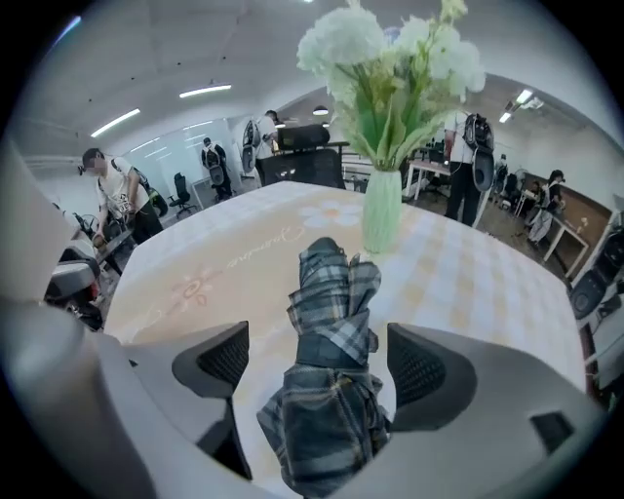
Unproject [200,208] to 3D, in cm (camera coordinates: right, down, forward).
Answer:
(-308.1, -115.0, 332.8)

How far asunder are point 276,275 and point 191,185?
4.666m

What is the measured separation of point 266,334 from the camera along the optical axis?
0.484 ft

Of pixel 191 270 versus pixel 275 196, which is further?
pixel 275 196

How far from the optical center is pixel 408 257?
0.223 metres

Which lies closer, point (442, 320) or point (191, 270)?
point (442, 320)

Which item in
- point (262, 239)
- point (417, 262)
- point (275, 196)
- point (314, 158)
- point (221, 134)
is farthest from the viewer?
point (221, 134)

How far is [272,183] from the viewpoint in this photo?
0.808 m

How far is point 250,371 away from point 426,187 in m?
4.046

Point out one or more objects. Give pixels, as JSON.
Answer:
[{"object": "umbrella", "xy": [331, 321]}]

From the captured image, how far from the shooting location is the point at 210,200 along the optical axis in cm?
341.4

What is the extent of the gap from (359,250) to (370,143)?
0.540 feet

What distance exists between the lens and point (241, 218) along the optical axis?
413mm

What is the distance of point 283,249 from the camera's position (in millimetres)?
271

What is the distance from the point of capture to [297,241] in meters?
0.287

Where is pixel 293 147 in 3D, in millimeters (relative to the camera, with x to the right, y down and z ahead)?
(-127, -638, 802)

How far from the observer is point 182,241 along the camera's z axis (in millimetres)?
354

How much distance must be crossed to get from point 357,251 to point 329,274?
0.133 m
